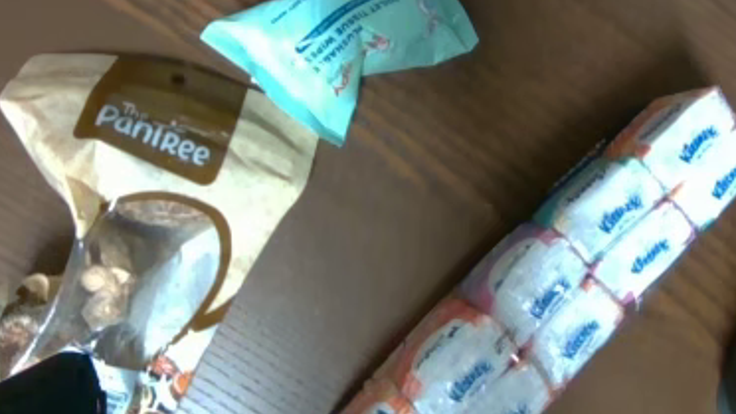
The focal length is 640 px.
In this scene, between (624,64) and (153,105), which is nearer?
(153,105)

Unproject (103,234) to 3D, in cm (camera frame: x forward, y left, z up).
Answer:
(30.9, 12.3, -1.2)

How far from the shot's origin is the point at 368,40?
320mm

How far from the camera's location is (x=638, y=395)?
0.385 meters

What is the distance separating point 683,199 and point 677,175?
0.040 feet

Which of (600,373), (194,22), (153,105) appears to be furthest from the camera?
(600,373)

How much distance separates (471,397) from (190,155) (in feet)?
0.582

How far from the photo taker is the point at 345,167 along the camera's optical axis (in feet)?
1.199

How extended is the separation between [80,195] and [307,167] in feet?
0.368

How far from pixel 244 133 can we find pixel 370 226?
0.287ft

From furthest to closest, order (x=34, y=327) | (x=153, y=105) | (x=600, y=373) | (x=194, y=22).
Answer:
(x=600, y=373), (x=194, y=22), (x=153, y=105), (x=34, y=327)

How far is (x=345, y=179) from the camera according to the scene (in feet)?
1.199

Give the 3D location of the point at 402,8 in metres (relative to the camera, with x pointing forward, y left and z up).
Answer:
(0.326, -0.018, 0.102)

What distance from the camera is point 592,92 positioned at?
0.377m

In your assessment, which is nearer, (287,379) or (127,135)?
(127,135)

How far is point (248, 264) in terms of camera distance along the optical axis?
0.353 metres

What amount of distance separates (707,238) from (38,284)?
0.370 m

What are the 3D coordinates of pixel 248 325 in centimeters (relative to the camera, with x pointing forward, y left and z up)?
(36.3, 6.5, -6.5)

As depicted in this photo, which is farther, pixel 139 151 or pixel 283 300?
pixel 283 300

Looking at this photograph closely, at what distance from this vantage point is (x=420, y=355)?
31.5 cm

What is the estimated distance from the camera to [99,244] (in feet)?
1.012

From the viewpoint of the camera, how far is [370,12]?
319mm

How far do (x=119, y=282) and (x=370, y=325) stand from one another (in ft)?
0.444
